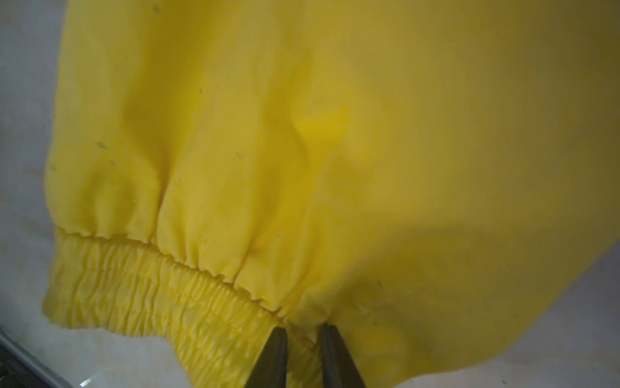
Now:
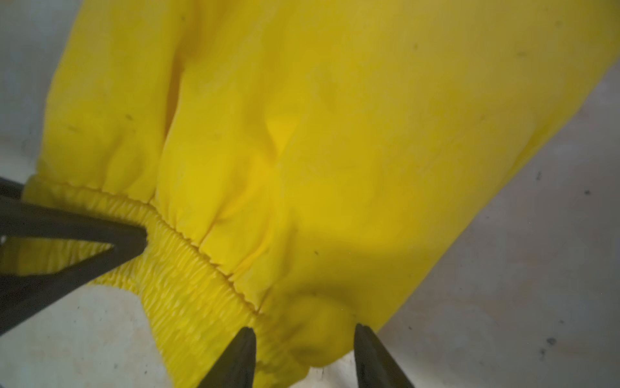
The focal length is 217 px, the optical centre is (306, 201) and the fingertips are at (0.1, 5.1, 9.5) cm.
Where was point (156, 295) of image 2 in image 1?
[191, 345]
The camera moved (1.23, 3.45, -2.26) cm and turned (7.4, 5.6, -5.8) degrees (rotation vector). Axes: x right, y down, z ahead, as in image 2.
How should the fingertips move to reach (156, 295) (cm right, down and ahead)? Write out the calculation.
In image 1: (191, 345)
Lens distortion: small
Without the rotation = (191, 345) rotated by (-7.4, -5.6, 5.8) degrees = (130, 385)
Parallax in y = 385 − 295 = 90 px
Pixels from centre = 385 − 201 = 184 px
Depth = (focal length × move down − pixels from centre × move ahead) / parallax = (217 × 3.45 − 184 × (-2.26)) / 90 = (748.65 − (-415.84)) / 90 = 1164.49 / 90 = 12.9 cm
Right of the camera ≈ -8.9 cm
Down from the camera ≈ 5.2 cm
From the fingertips = (right, down, depth) − fingertips = (-8.9, 5.2, 12.9) − (0.1, 5.1, 9.5) = (-9.0, 0.1, 3.4) cm
Would closing now pinch that exact spot? no
